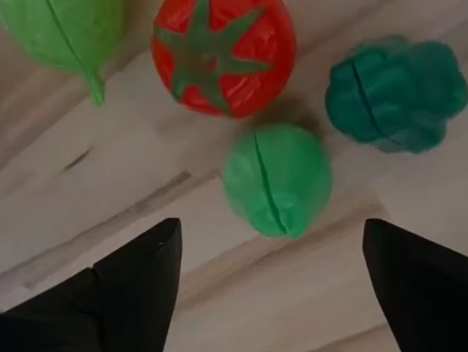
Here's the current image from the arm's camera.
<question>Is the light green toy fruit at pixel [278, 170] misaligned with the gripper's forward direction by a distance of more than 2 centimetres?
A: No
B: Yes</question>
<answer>A</answer>
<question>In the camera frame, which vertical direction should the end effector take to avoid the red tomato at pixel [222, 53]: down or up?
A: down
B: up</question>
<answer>A</answer>
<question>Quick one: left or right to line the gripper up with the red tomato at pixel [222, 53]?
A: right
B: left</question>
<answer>B</answer>
